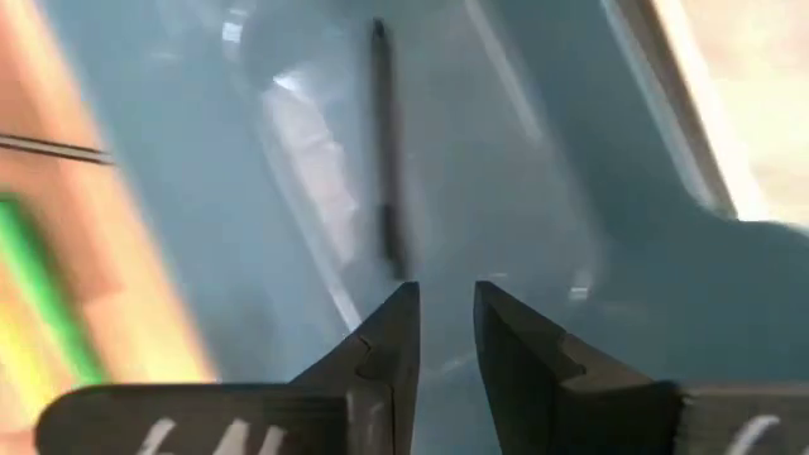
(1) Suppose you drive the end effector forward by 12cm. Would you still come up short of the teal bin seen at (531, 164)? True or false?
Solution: True.
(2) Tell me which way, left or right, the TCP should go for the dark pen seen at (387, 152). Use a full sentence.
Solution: In the photo, the dark pen seen at (387, 152) is found to the left of the gripper.
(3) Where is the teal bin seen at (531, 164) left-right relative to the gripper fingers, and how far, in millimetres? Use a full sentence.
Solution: The lateral offset of the teal bin seen at (531, 164) from the gripper fingertips is 60mm right.
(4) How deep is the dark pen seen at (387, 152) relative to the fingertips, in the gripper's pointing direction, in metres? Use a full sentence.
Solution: Measured along the approach axis, the fingertips are short of the dark pen seen at (387, 152) by 0.144m.
